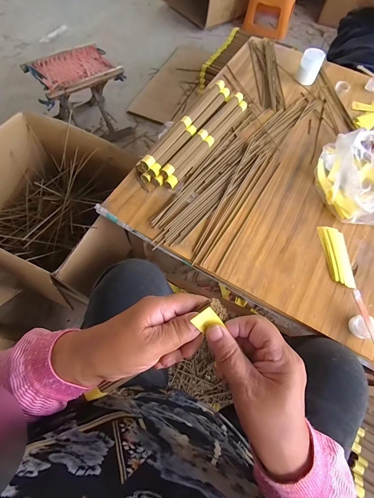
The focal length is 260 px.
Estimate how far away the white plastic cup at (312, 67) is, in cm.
70.0
